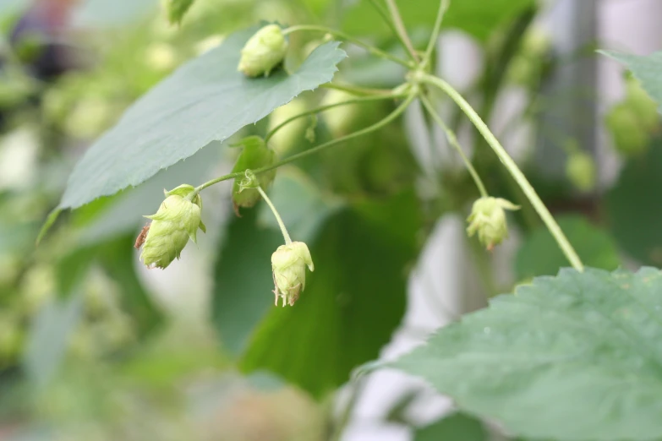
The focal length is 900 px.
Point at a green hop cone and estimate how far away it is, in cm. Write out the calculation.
Position in the image: (172, 226)
Edges: (150, 267), (194, 188)
Size in the image = sqrt((194 - 150)**2 + (267 - 188)**2) = 90 px
Real size ~ 2.4 cm
Depth = focal length * real size / size in the image = 900 * 2.4 / 90 = 24.0 cm
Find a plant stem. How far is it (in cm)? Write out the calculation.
Position in the image: (317, 148)
Edges: (195, 192), (415, 97)
Size in the image = sqrt((415 - 195)**2 + (192 - 97)**2) = 240 px
Real size ~ 7.2 cm
Depth = focal length * real size / size in the image = 900 * 7.2 / 240 = 27.0 cm
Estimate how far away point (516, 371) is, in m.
0.204
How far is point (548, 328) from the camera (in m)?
0.215
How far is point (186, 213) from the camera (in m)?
0.242
